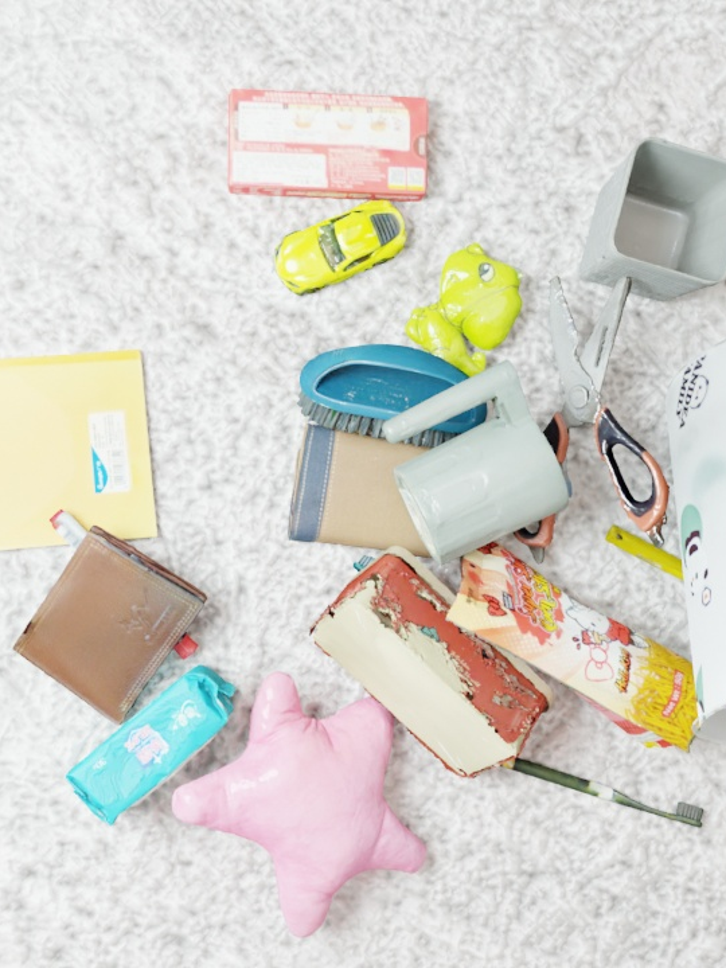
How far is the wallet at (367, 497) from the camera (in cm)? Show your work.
Edge pixels: (288, 536), (420, 536)
Real span ≈ 10.0 cm
Span in the image = 420 - 288 = 132 px
Focal length ≈ 1230 px
Distance = focal length × real span / span in the image = 1230 × 10.0 / 132 = 93.2 cm
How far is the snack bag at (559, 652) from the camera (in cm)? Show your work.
Edge pixels: (460, 573), (697, 719)
Real span ≈ 20.5 cm
Span in the image = √((697 - 460)² + (719 - 573)²) = 278 px
Distance = focal length × real span / span in the image = 1230 × 20.5 / 278 = 90.7 cm
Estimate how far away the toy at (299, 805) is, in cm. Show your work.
Edge pixels: (255, 694), (424, 864)
Real span ≈ 17.6 cm
Span in the image = √((424 - 255)² + (864 - 694)²) = 240 px
Distance = focal length × real span / span in the image = 1230 × 17.6 / 240 = 90.2 cm
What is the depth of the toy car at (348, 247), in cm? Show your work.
Edge pixels: (277, 275), (404, 220)
Real span ≈ 10.5 cm
Span in the image = √((404 - 277)² + (275 - 220)²) = 138 px
Distance = focal length × real span / span in the image = 1230 × 10.5 / 138 = 93.6 cm
